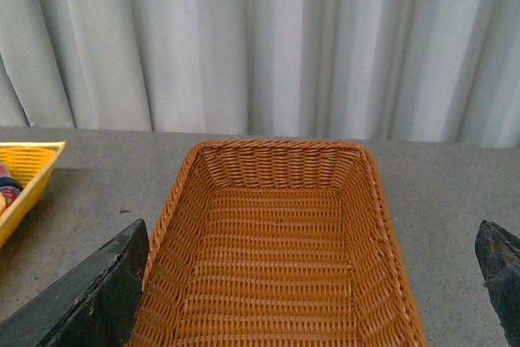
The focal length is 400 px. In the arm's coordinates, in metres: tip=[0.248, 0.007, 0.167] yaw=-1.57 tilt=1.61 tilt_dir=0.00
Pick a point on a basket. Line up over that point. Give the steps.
Basket: at (271, 267)
Going straight down, the gripper lands: below the picture
Error right in the picture ~ -0.013 m
Error up in the picture ~ 0.240 m
Picture right, in the arm's axes = (cos(yaw), sin(yaw)) = (cos(-1.57), sin(-1.57)) = (0.001, -1.000)
Picture up, in the arm's axes = (-sin(yaw), cos(yaw)) = (1.000, 0.001)
Move = error right * picture right + error up * picture up = -0.013 * (0.001, -1.000) + 0.240 * (1.000, 0.001) = (0.240, 0.013) m
New position = tip + move = (0.248, 0.007) + (0.240, 0.013) = (0.488, 0.020) m
Length of the move = sqrt(0.240**2 + 0.013**2) = 0.240 m
Lined up already (within 0.02 m)? 0.240 >= 0.02, so no
